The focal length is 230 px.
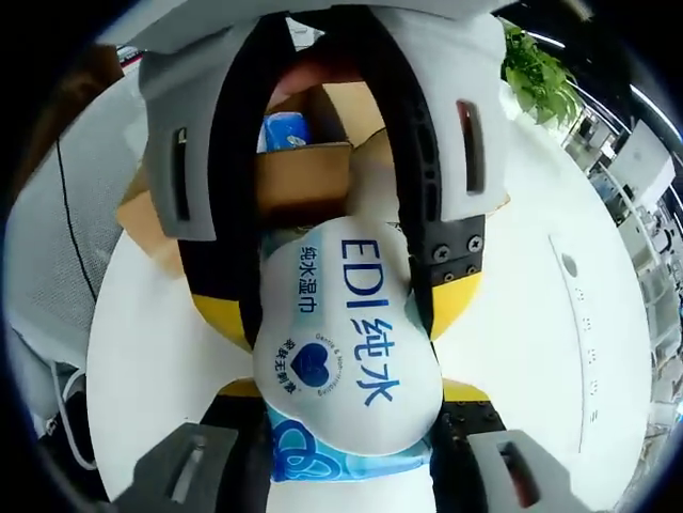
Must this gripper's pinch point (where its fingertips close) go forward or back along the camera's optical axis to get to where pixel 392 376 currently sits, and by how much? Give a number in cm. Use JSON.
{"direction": "back", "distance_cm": 5.3}

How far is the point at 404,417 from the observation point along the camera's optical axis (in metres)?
0.070

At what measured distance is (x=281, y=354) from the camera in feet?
0.259

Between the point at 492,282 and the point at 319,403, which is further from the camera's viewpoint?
the point at 492,282

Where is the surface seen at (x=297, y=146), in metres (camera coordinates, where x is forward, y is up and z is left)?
(0.099, 0.066, 0.028)

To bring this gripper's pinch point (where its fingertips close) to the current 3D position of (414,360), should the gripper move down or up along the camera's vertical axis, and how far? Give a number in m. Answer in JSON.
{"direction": "up", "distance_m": 0.023}

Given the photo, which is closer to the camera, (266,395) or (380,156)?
(266,395)

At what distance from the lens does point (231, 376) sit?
125mm

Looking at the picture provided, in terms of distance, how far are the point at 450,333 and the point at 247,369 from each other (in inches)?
5.72

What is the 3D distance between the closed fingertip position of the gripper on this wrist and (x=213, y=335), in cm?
11.1

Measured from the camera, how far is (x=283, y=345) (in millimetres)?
80

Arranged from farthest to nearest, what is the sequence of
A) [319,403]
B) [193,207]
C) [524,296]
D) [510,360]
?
[524,296] > [510,360] > [319,403] > [193,207]

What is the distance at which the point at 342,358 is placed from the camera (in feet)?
0.250

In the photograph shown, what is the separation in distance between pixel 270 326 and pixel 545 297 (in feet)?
0.838

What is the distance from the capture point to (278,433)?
0.224 ft

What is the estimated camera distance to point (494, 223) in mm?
210

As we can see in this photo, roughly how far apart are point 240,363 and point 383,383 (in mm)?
104

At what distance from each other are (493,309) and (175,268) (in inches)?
10.87

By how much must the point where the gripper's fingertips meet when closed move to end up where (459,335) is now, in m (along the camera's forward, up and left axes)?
(0.024, 0.011, -0.069)

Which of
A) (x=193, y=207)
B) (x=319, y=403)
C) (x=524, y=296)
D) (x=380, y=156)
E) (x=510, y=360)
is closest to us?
(x=193, y=207)

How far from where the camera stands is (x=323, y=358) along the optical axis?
0.249ft

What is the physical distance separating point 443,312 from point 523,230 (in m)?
0.230

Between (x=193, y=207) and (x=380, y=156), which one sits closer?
(x=193, y=207)

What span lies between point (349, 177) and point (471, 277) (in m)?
0.081

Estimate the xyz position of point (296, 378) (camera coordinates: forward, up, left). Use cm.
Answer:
(7.5, -3.7, 2.1)

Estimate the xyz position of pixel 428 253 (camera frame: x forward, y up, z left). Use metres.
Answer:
(0.065, 0.007, -0.023)

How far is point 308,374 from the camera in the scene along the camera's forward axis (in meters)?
0.074
